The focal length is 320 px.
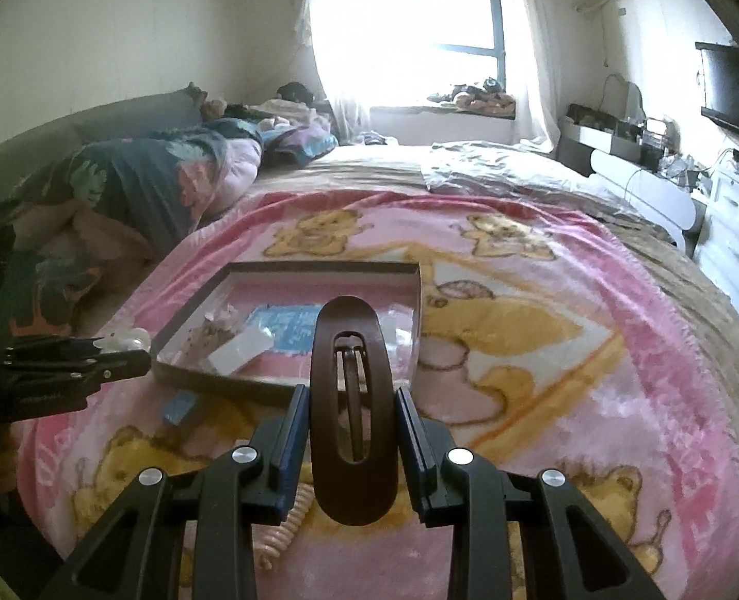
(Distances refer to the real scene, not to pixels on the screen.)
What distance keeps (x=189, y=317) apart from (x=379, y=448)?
376 mm

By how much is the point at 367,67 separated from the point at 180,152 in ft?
8.331

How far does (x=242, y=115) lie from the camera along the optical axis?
1800 millimetres

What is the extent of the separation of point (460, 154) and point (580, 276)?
110.1cm

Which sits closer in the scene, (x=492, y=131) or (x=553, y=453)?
(x=553, y=453)

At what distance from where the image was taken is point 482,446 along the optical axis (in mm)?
239

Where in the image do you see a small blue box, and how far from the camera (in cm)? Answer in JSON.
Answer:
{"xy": [179, 406], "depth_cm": 25.1}

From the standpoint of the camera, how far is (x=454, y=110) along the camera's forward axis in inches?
93.78

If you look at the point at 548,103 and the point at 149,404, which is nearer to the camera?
the point at 149,404

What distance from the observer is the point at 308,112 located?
2.069 meters

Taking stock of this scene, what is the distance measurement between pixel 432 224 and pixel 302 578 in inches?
24.11

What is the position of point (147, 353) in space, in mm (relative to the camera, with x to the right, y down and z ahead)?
(-151, 35, 176)

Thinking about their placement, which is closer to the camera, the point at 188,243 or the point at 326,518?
the point at 326,518

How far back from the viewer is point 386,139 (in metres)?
2.405

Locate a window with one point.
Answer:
(458, 9)

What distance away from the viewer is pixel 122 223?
471 mm

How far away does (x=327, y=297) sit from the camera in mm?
430

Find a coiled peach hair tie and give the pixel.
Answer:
(287,525)

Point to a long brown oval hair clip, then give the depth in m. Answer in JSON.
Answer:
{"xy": [351, 411], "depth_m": 0.114}

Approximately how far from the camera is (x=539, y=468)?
0.210m

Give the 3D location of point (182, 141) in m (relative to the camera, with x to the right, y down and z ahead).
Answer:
(-0.458, -0.406, 0.619)
